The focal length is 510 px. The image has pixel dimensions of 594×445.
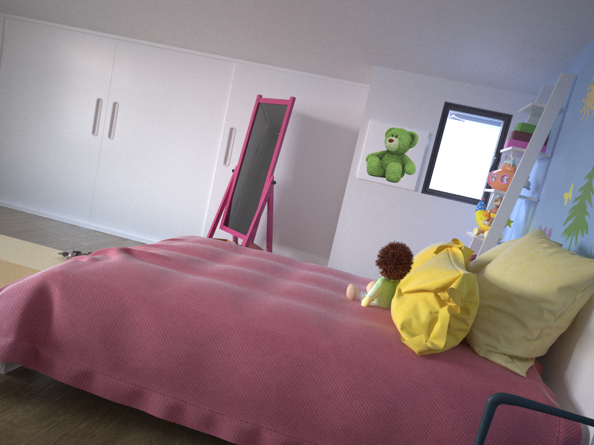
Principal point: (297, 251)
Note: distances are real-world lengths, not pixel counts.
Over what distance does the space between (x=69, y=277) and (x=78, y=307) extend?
151 millimetres

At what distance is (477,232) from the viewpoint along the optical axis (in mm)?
3314

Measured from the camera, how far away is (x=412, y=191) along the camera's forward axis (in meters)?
3.89

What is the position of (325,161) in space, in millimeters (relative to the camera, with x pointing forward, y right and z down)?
(4350, 238, -758)

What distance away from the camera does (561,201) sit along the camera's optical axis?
2.68 m

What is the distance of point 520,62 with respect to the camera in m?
3.27

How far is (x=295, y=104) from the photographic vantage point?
4.33 m

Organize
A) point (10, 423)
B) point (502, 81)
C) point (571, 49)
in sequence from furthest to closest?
point (502, 81), point (571, 49), point (10, 423)

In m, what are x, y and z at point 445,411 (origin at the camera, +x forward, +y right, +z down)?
(1.65, 0.48, 0.52)

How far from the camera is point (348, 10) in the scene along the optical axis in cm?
318

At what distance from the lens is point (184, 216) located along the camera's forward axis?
4665 mm

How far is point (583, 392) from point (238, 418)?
3.81 ft

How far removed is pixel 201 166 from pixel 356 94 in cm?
148

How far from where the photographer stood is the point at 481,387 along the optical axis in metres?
1.71

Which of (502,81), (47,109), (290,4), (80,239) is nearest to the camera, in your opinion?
(290,4)

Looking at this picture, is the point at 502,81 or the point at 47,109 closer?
the point at 502,81

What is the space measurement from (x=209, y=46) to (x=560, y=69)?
2.65 meters

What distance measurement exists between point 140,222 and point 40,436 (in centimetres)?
329

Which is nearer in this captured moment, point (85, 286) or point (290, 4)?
point (85, 286)

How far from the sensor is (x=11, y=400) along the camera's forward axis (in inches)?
70.8

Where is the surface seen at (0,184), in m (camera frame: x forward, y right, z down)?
(4.97, -2.86, -0.64)

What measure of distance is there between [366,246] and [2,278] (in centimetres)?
248

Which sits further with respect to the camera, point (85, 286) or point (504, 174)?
point (504, 174)
